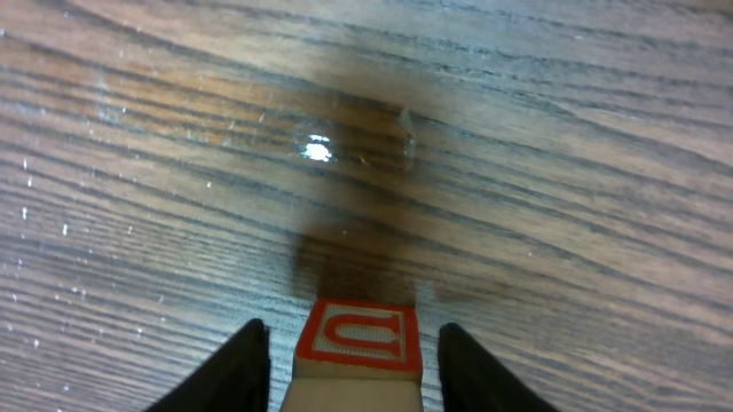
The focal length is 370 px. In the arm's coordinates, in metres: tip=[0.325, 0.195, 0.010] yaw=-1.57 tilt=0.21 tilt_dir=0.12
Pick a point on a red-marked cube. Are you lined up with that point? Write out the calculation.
Red-marked cube: at (360, 338)
Spot straight below the gripper: (362, 340)
Error right in the picture ~ -0.001 m
Error up in the picture ~ 0.002 m
Picture right, in the arm's axes = (cos(yaw), sin(yaw)) = (cos(-1.57), sin(-1.57)) = (0.001, -1.000)
Picture up, in the arm's axes = (-sin(yaw), cos(yaw)) = (1.000, 0.001)
Move = error right * picture right + error up * picture up = -0.001 * (0.001, -1.000) + 0.002 * (1.000, 0.001) = (0.002, 0.001) m
Target = tip + move = (0.325, 0.195) + (0.002, 0.001) = (0.327, 0.196) m
Distance to move = sqrt(0.002**2 + 0.001**2) = 0.002 m
Lined up (within 0.02 m)? 0.002 < 0.02, so yes
